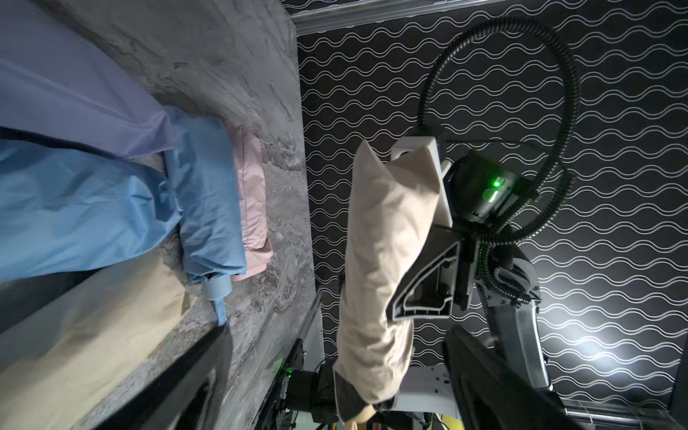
Where's the limp cream fabric sleeve at (53, 386) relative to you, gripper frame, all three ways?
Options: right: 6.0 in / up: 2.0 in / forward: 0.4 in | left: 6.0 in / down: 2.0 in / forward: 0.4 in | left: 6.0 in / up: 2.0 in / forward: 0.4 in | right: 6.0 in / down: 2.0 in / forward: 0.4 in
left: 6.0 in / down: 2.0 in / forward: 0.4 in

